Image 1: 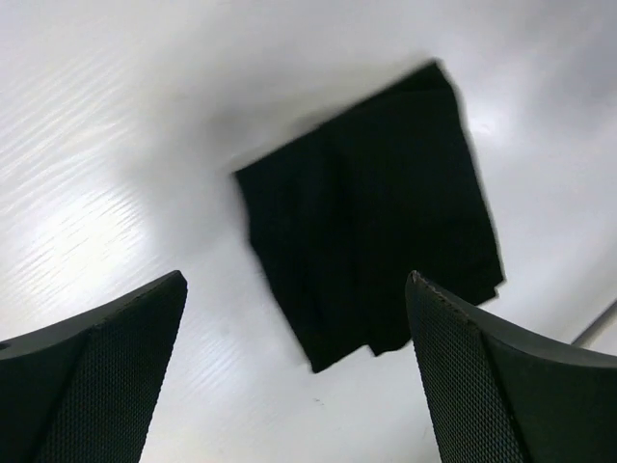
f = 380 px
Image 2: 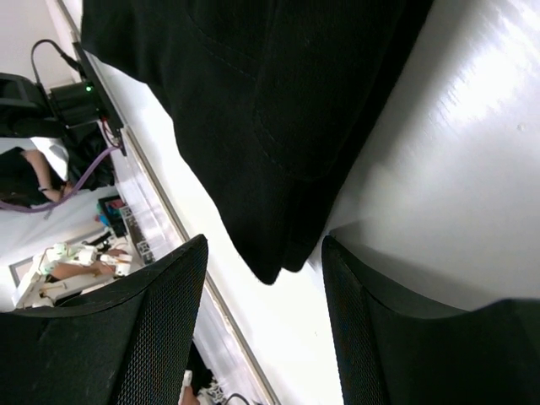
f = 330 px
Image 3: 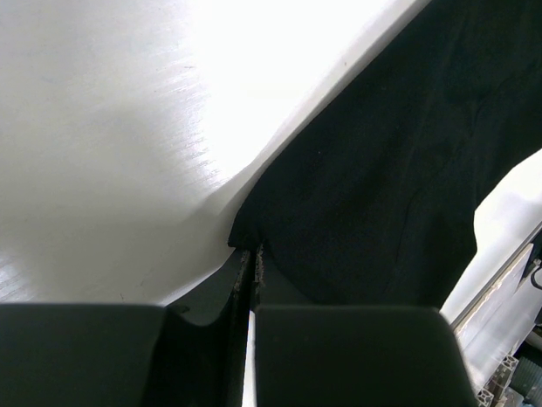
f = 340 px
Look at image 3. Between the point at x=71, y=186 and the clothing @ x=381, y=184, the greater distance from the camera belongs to the clothing @ x=381, y=184.
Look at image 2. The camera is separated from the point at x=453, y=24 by 0.070 m.
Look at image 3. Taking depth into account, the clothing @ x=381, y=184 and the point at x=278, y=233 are 0.064 m apart.
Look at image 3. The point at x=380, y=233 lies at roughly 0.189 m from the camera.
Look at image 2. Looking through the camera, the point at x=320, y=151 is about 0.092 m away.
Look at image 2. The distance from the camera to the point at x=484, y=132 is 0.074 m.
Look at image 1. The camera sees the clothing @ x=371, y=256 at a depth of 0.286 m.
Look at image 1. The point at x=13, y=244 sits 0.221 m from the camera.
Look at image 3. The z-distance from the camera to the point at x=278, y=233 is 0.152 m.
